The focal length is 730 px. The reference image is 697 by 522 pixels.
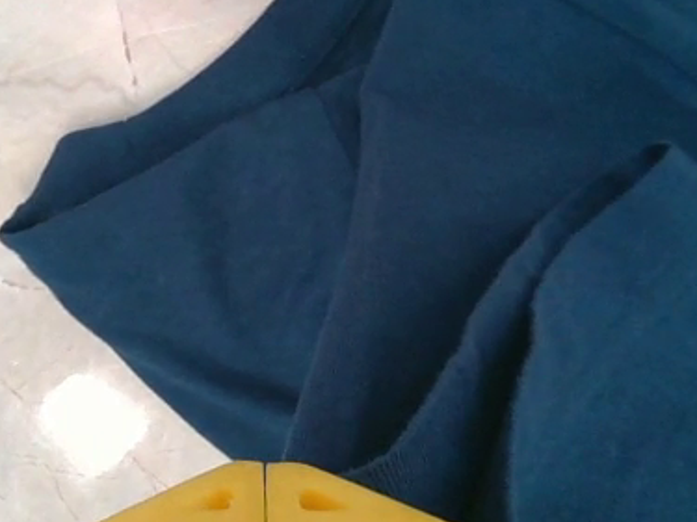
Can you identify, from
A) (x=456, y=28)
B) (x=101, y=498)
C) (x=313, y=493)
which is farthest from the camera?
(x=101, y=498)

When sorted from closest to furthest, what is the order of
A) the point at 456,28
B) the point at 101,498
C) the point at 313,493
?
the point at 313,493 → the point at 456,28 → the point at 101,498

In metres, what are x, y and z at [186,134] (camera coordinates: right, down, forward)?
(-0.050, -0.039, 0.219)

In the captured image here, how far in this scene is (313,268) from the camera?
21.6 centimetres

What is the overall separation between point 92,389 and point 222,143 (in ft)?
0.29

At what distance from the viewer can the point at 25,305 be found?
0.23 meters

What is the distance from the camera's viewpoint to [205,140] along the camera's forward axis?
0.21 meters

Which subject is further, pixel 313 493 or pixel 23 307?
pixel 23 307

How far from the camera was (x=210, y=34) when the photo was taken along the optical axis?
8.78 inches

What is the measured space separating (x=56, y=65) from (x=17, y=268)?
0.07m

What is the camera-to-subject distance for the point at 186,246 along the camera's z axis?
0.21 m

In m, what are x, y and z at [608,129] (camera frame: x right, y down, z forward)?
(0.071, -0.037, 0.210)

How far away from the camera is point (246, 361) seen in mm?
215

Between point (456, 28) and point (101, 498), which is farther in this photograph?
point (101, 498)

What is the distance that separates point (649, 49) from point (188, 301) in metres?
0.15

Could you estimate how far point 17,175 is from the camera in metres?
0.22

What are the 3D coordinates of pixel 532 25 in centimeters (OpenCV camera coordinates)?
(5.2, -6.7, 21.1)

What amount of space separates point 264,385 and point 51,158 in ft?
0.32

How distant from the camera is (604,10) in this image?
0.691ft

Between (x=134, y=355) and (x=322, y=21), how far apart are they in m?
0.12

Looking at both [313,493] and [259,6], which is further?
[259,6]

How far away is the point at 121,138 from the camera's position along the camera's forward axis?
0.22 m

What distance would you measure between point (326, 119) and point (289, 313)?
58 mm
